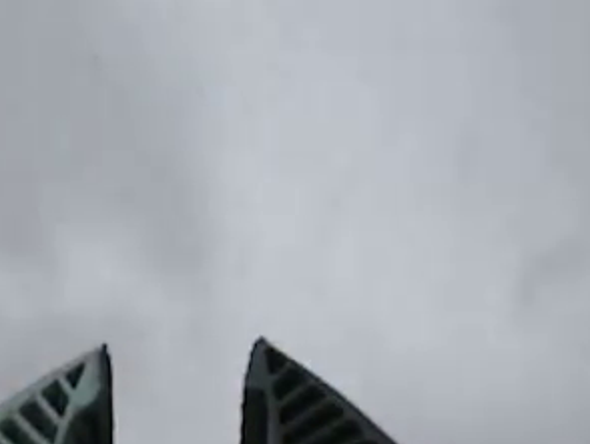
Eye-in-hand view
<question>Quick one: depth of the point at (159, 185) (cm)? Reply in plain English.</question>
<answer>The z-distance from the camera to the point at (159, 185) is 13.9 centimetres.</answer>
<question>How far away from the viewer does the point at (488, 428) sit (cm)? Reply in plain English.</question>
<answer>The camera sees the point at (488, 428) at a depth of 15.8 centimetres.</answer>
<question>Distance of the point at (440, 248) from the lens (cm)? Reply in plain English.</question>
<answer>The point at (440, 248) sits 15.0 centimetres from the camera.</answer>
